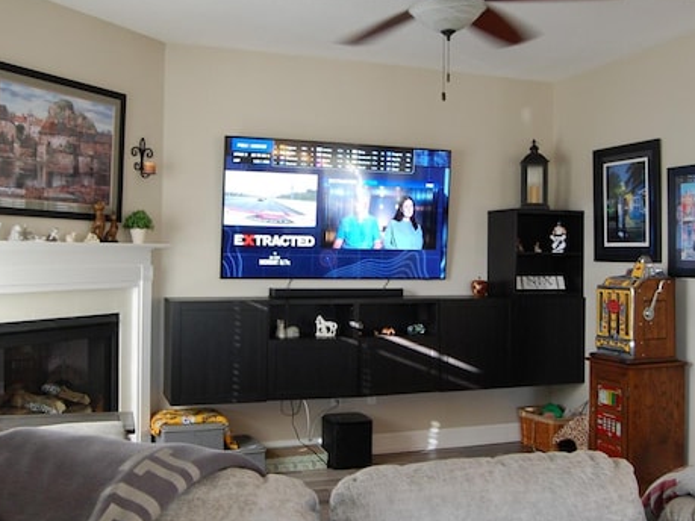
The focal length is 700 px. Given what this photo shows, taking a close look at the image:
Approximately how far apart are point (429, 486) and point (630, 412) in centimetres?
330

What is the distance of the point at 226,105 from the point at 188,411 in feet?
6.73

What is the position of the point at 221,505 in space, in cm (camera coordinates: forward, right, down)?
(121, -22, 42)

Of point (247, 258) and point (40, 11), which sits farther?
point (247, 258)

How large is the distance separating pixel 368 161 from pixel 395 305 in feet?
3.48

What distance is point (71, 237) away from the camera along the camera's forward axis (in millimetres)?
3942

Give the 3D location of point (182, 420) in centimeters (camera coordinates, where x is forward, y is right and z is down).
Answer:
(437, -102, 99)

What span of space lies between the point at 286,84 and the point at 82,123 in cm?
146

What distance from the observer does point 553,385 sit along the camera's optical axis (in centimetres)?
540

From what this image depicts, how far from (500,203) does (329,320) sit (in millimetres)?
1668

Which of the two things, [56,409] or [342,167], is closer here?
[56,409]

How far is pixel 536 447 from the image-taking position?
520 cm

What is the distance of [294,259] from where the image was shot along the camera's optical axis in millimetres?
4853

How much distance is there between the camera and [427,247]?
17.0ft

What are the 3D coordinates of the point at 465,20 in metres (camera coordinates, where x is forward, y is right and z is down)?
(2.90, 0.49, -1.00)

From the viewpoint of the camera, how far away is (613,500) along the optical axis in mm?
1416

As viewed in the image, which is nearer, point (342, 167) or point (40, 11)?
point (40, 11)

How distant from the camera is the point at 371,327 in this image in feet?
16.8

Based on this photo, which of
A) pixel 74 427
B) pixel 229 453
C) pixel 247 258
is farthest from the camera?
pixel 247 258

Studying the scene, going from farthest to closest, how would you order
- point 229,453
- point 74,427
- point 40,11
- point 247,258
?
point 247,258 > point 40,11 > point 74,427 > point 229,453

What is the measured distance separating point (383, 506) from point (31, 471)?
0.62m

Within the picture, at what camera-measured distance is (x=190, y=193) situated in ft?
15.4

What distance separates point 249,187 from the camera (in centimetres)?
472
